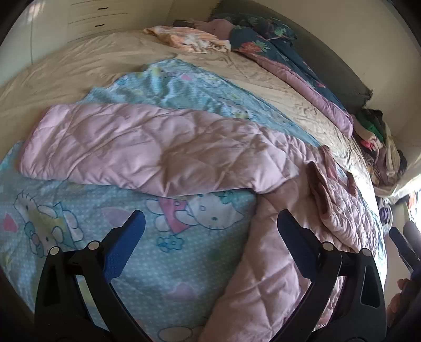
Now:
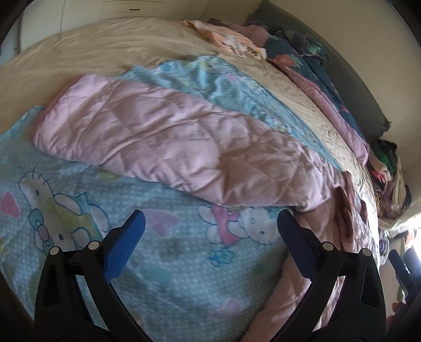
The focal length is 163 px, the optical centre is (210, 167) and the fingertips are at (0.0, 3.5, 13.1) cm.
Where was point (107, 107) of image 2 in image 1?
[69, 132]
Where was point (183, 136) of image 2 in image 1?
[125, 143]
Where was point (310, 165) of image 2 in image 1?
[263, 146]
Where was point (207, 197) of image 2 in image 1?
[150, 192]
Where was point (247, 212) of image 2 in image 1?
[195, 200]
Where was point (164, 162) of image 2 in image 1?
[109, 168]
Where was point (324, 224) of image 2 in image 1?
[292, 203]
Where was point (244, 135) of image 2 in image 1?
[188, 130]
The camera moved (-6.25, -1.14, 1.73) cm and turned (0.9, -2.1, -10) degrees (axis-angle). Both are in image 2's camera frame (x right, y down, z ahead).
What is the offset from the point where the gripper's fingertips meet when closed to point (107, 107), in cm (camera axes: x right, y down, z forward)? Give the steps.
In image 1: (69, 132)
Lens distortion: too large to triangulate
Estimated depth ≈ 14.5 cm
Right of the camera ≈ -11.4 cm
Down from the camera ≈ -6.7 cm
From the fingertips = (right, down, depth) - fingertips = (-11.4, -6.7, 14.5) - (0.0, 3.5, 13.1) = (-11.4, -10.2, 1.4) cm
Would the fingertips close on that exact spot? no
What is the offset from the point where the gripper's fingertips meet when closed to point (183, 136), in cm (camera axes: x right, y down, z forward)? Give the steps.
In image 1: (125, 143)
Lens distortion: too large to triangulate
Estimated depth ≈ 16.7 cm
Right of the camera = (x - centre x) * depth / focal length = (183 - 210) * 16.7 / 163 = -2.8 cm
Down from the camera = (y - centre y) * depth / focal length = (136 - 167) * 16.7 / 163 = -3.2 cm
From the fingertips = (right, down, depth) - fingertips = (-2.8, -3.2, 16.7) - (0.0, 3.5, 13.1) = (-2.8, -6.7, 3.6) cm
Would the fingertips close on that exact spot? no
